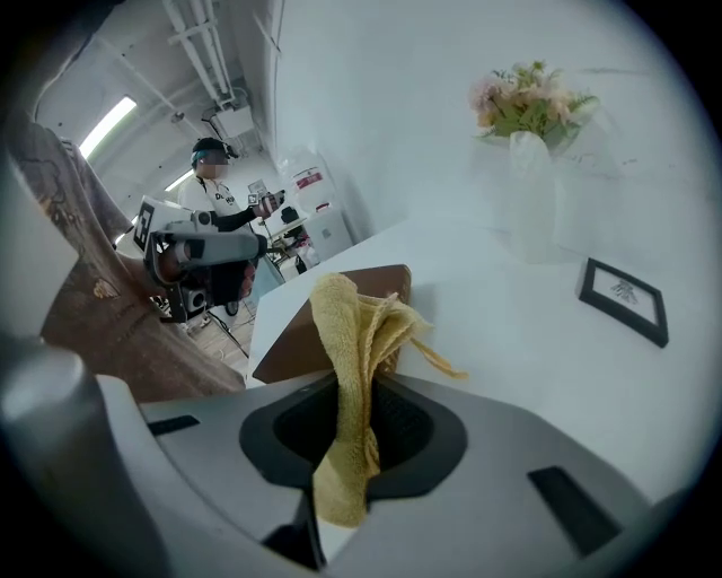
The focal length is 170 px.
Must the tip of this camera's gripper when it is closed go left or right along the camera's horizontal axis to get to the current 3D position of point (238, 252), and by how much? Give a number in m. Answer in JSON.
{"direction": "left", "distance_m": 0.108}

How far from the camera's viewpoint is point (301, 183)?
105.8 centimetres

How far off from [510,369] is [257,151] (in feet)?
19.317

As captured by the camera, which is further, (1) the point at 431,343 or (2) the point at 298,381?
(1) the point at 431,343

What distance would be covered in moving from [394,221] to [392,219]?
0.065 feet

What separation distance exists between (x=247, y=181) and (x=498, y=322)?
565.3cm

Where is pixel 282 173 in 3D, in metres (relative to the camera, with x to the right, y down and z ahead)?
(-0.558, -0.808, 1.053)

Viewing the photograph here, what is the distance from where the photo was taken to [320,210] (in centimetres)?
119.5

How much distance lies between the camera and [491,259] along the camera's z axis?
0.278 m

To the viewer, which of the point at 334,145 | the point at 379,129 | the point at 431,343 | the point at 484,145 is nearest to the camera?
the point at 431,343

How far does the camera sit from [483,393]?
130mm

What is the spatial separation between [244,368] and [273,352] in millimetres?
1754

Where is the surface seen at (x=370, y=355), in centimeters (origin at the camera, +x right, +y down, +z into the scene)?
(0.7, 4.3, 10.0)

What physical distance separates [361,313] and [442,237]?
39.3 centimetres

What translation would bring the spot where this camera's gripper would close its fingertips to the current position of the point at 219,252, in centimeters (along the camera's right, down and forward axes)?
(-12.6, -8.3, 2.8)

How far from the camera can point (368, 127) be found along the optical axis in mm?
509

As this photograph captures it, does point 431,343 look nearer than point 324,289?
No

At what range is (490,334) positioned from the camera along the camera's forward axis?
0.574 ft

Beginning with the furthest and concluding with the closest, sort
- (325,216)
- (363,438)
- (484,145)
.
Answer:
(325,216) → (484,145) → (363,438)

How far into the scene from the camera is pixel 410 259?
0.380 meters

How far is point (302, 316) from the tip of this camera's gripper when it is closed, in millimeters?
173

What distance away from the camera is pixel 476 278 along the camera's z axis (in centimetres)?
25.8

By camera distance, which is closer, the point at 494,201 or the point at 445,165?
the point at 494,201

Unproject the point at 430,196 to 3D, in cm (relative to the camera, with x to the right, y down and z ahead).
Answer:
(22.2, -27.3, 47.7)

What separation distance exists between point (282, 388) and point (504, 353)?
0.216 m

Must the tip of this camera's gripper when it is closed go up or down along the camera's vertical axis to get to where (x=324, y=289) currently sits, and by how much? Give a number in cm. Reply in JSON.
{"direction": "up", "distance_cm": 5.0}

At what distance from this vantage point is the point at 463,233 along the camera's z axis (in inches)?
15.43
